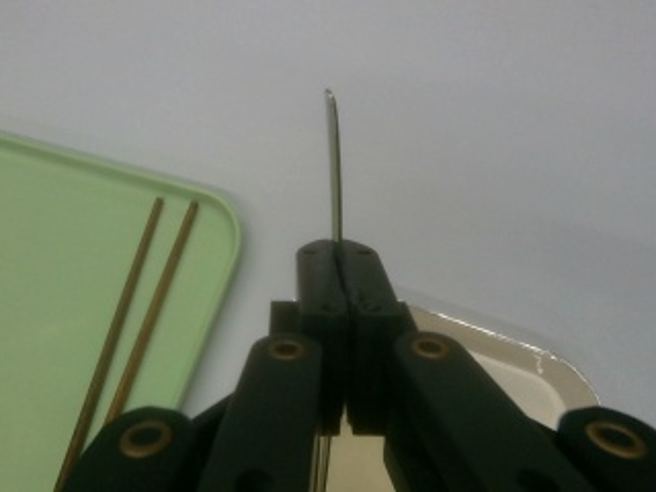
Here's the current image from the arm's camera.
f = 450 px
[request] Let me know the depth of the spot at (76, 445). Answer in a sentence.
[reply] It's roughly 22.7 centimeters from the lens.
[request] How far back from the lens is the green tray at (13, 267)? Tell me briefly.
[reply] Around 26.8 centimeters.
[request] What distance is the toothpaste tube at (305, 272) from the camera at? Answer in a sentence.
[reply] I'd need a view that shows the toothpaste tube, and this one doesn't.
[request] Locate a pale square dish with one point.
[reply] (515, 355)
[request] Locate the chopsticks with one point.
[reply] (160, 294)
